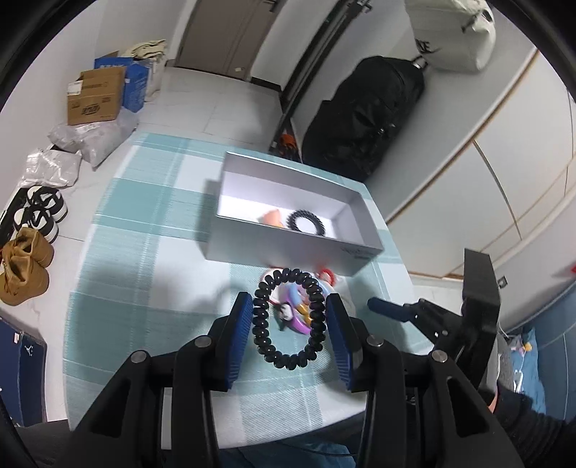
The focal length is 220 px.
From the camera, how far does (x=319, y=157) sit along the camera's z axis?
599 mm

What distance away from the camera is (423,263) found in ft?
2.746

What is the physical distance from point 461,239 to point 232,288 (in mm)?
907

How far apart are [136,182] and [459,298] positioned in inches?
75.11

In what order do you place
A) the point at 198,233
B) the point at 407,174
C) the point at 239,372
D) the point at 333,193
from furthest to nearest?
the point at 407,174 → the point at 333,193 → the point at 198,233 → the point at 239,372

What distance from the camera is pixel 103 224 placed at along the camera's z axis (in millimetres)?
167

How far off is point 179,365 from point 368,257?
221 millimetres

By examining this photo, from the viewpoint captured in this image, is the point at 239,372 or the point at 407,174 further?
the point at 407,174

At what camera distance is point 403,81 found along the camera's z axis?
0.372 metres

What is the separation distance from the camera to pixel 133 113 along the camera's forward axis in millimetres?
777

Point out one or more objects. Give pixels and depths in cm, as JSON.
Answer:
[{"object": "teal-and-white checked tablecloth", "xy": [144, 252], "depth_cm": 17.8}]

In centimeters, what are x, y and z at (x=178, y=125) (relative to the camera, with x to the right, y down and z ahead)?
(-60.7, -67.0, 100.0)

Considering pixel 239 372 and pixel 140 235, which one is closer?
pixel 239 372

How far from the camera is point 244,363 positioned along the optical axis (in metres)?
0.165

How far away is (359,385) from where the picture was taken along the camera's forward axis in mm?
64

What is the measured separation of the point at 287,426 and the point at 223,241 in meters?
0.171

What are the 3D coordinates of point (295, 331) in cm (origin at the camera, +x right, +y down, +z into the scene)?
(0.7, 8.2, 20.1)

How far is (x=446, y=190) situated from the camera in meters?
0.467
